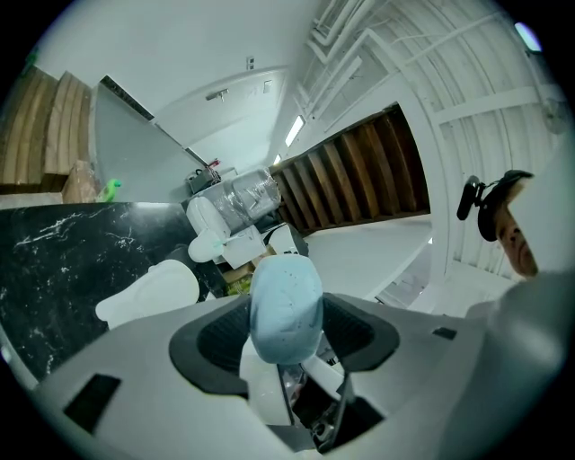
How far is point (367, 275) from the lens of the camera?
3.697 feet

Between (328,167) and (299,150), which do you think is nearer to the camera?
(328,167)

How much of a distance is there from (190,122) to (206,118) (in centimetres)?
27.7

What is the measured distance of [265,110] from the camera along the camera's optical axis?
7.308ft

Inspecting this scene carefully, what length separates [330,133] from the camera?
193.9 cm

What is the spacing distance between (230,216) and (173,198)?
85.1 centimetres

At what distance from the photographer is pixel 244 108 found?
75.18 inches

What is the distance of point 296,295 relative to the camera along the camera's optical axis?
0.085 m

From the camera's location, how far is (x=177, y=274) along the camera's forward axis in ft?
0.557

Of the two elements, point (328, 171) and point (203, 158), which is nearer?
point (328, 171)

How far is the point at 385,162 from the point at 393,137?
31.3 cm

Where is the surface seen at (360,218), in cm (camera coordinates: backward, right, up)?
(-184.8, 108.4, 15.8)

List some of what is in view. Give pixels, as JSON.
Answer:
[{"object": "soap dish", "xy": [148, 292]}]

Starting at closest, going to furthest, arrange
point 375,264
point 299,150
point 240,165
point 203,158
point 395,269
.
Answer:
point 395,269 → point 375,264 → point 203,158 → point 299,150 → point 240,165

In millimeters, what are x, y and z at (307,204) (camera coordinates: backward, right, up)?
(-2373, 368, 449)

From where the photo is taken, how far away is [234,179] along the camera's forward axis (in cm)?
132.7

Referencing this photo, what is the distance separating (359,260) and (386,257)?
0.288 metres

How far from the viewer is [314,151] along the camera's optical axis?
1750 millimetres
